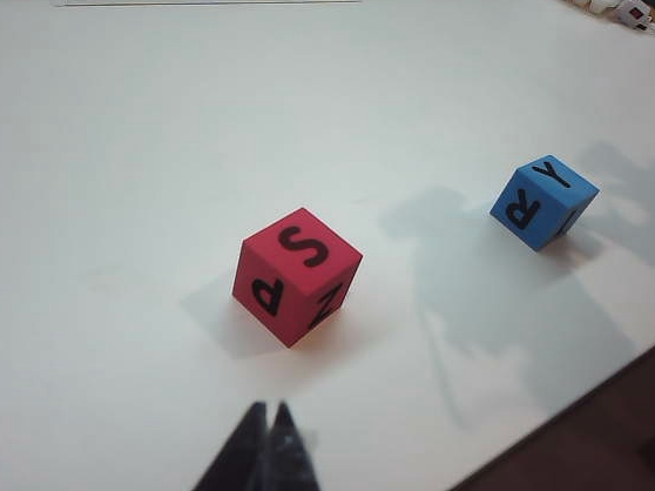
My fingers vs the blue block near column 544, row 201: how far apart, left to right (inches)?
7.2 inches to the right
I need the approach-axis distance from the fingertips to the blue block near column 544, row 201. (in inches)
12.4 inches
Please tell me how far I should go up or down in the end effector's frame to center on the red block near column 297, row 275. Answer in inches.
3.9 inches down
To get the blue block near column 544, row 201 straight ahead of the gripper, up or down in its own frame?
down
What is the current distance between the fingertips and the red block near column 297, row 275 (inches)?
8.1 inches
